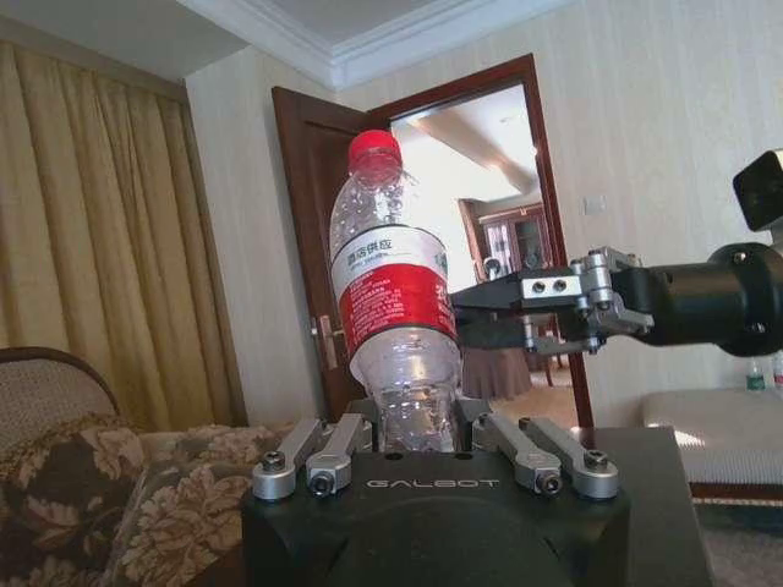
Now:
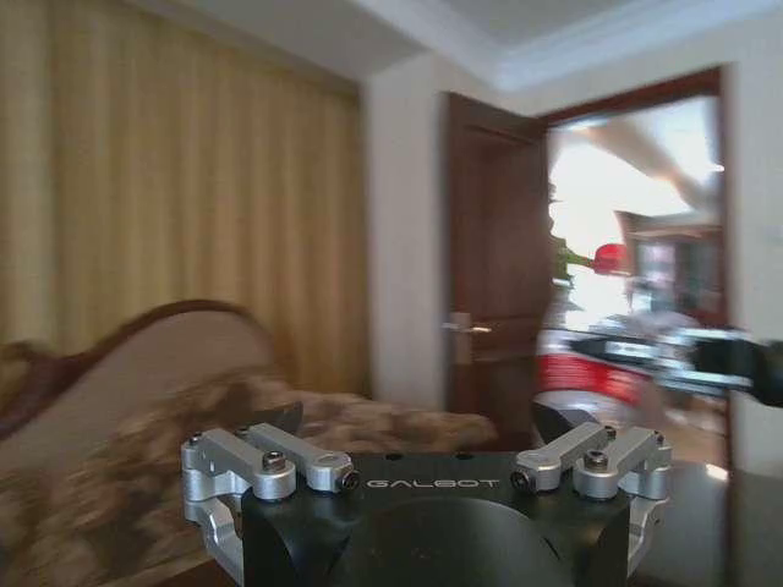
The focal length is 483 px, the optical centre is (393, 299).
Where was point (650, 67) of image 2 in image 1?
[467, 61]
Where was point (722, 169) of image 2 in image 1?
[538, 151]
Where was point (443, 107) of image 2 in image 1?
[270, 103]
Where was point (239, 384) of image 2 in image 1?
[65, 444]
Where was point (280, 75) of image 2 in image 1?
[77, 74]
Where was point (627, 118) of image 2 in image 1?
[453, 109]
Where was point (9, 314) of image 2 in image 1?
out of view
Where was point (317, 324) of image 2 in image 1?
[166, 353]
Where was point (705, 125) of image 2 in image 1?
[522, 113]
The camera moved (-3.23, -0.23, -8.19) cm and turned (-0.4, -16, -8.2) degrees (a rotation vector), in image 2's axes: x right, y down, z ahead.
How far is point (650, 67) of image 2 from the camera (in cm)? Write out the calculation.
In image 1: (467, 61)
Lens distortion: small
Corrected for the turn = (467, 61) rotated by (0.4, 16, 8.2) degrees = (654, 58)
Shift in y = 58 - 67 = -9 px, too small to triangulate
Depth ≈ 233.2 cm
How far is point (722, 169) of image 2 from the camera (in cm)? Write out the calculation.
In image 1: (538, 151)
Lens distortion: small
Corrected for the turn = (538, 151) rotated by (0.4, 16, 8.2) degrees = (728, 162)
Shift in y = 162 - 169 = -7 px, too small to triangulate
Depth ≈ 215.8 cm
